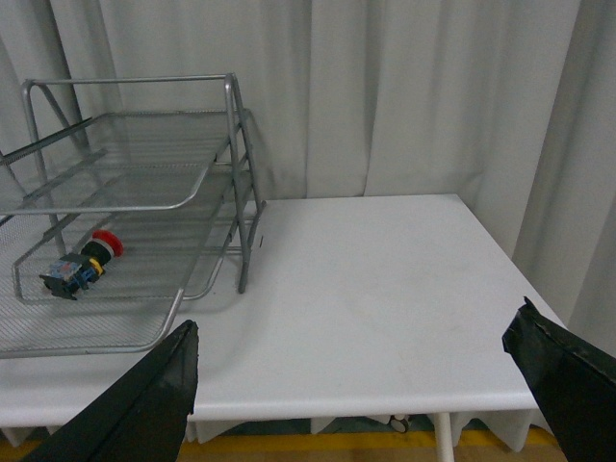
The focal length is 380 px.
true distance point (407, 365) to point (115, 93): 24.9 inches
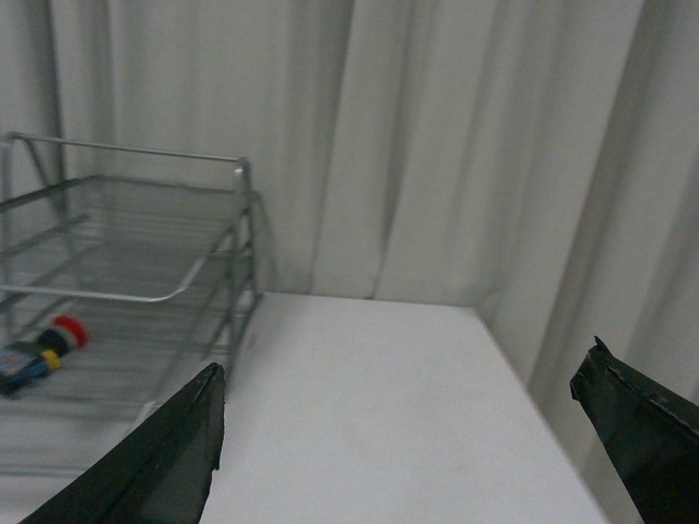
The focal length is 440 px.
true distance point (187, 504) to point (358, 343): 22.8 inches
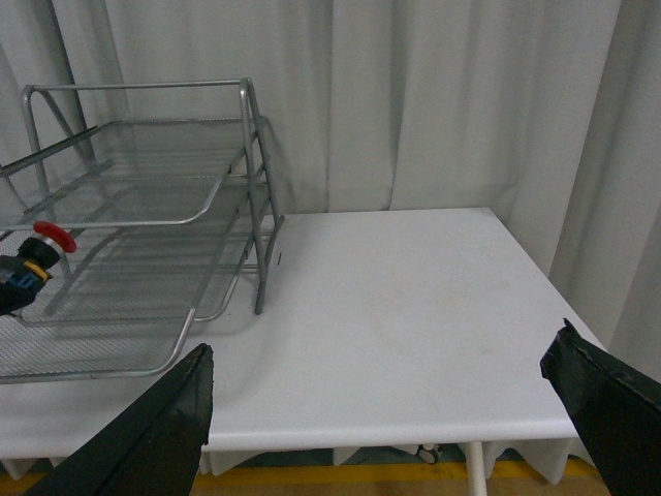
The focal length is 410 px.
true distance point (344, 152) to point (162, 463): 25.4 inches
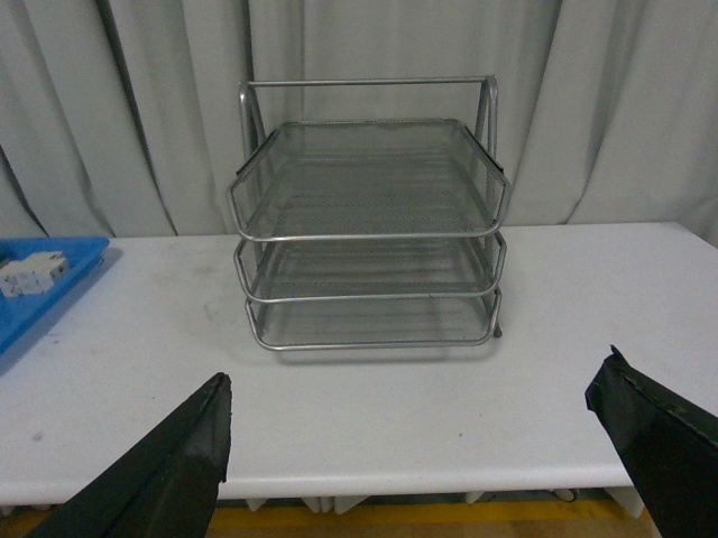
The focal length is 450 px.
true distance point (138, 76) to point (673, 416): 27.7 inches
